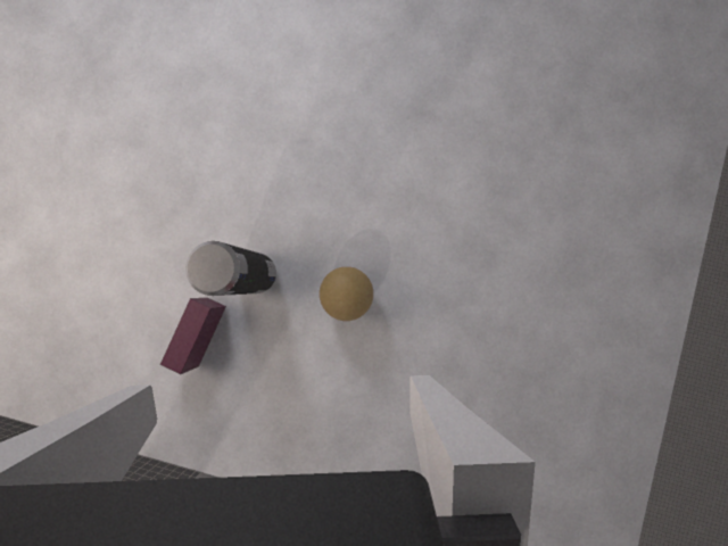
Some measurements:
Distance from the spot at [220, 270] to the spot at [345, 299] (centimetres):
13.5 centimeters
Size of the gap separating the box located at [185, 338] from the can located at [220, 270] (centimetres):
3.2 centimeters
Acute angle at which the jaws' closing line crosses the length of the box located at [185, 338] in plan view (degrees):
64 deg
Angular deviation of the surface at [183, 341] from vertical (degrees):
90 deg
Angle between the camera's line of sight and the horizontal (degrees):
87 deg
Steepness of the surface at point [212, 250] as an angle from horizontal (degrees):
2 deg
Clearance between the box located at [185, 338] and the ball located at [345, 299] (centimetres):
12.8 centimeters
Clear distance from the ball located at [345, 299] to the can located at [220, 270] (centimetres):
6.4 centimeters
